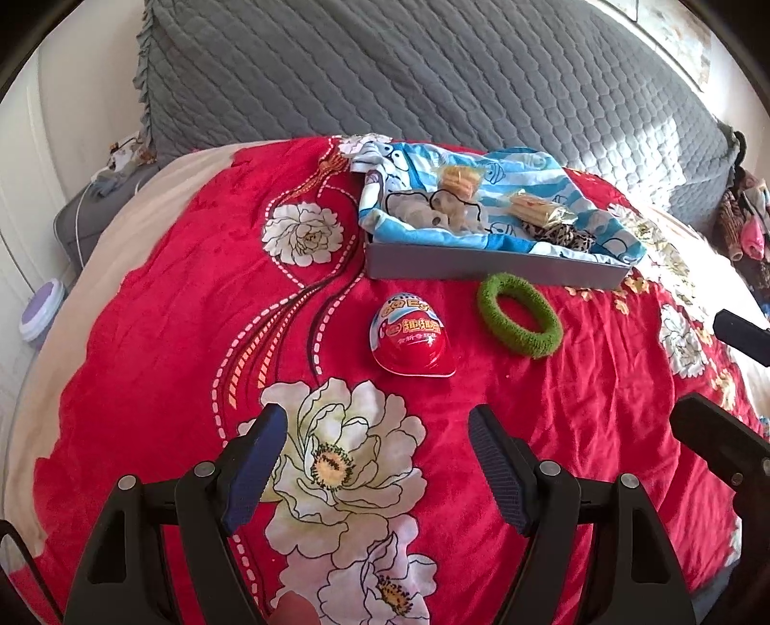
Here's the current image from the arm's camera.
<question>check: width of the red toy egg seen at <412, 336> < 10 cm?</question>
<answer>Yes.</answer>
<question>Give me the range from the camera to the red floral bedspread seen at <144, 313>.</question>
<answer>20 cm.</answer>
<question>The grey tray seen at <481, 267> or the red toy egg seen at <412, 336>: which one is nearer the camera?</question>
<answer>The red toy egg.</answer>
